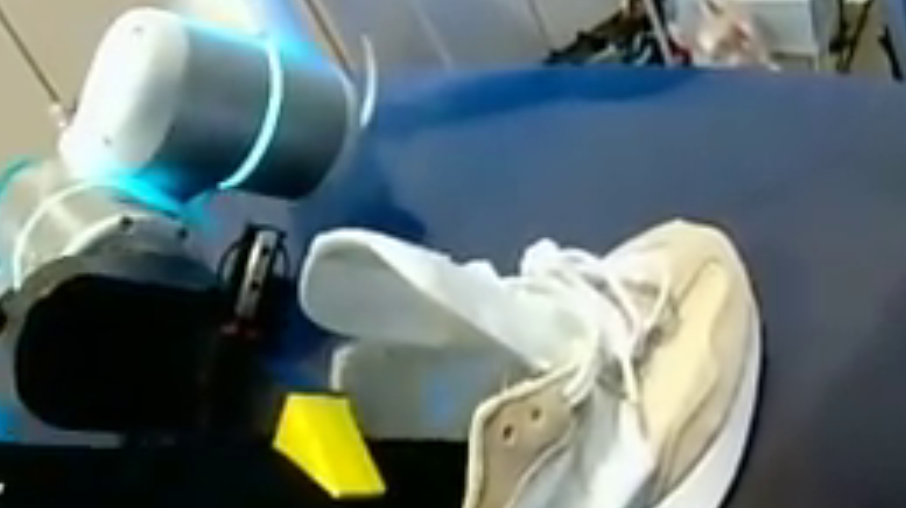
Query: If a pan meant to centre the shoe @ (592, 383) went the right way but far too far, which edge of the view would the shoe drift toward, left or right?
Result: Left.
Query: If a robot asked for the leftmost of the white tongue and the shoe picked the white tongue, did it make a mistake?
Result: No.
Query: If the image is revealed gradually from the bottom up, which of the shoe or the white tongue appears last?
Result: The white tongue.
